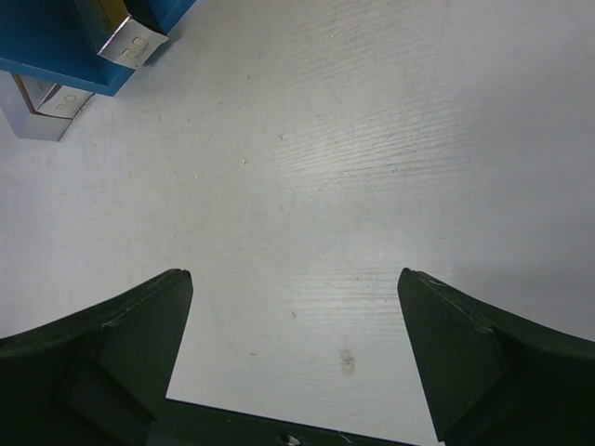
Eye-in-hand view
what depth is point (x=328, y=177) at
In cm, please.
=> around 27.1 cm
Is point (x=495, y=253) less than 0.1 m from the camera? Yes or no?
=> no
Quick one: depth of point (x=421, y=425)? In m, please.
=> around 0.256 m
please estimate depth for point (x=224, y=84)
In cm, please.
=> around 30.5 cm
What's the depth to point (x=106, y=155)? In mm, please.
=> around 380 mm
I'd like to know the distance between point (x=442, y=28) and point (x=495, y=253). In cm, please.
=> around 14.5 cm
